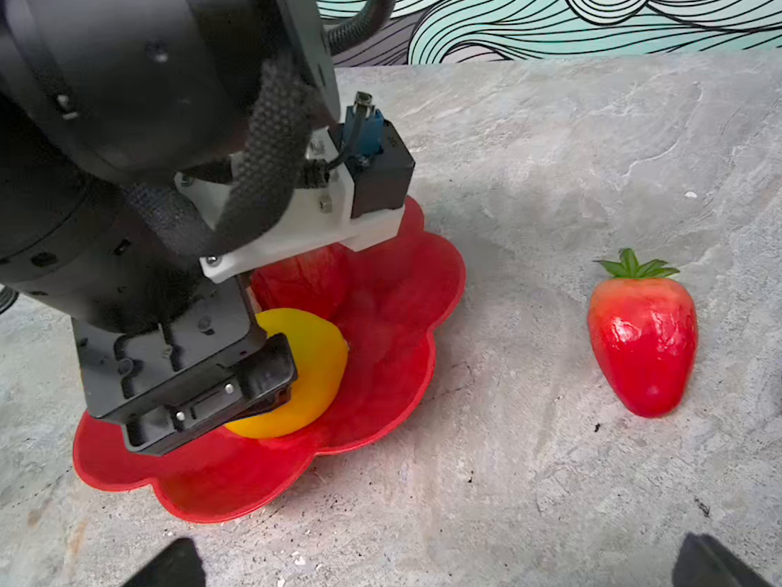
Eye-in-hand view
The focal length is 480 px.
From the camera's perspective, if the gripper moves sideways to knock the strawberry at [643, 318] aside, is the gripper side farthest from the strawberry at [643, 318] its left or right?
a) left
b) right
a
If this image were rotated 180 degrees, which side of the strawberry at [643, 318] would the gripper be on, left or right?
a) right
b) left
a
